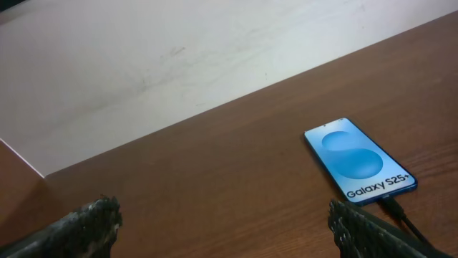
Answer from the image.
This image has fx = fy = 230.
The TCP must translate sideways to align with the phone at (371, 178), by 16.8cm to the right.
Along the gripper's pointing direction, the phone lies ahead of the fingertips by 14.9cm.
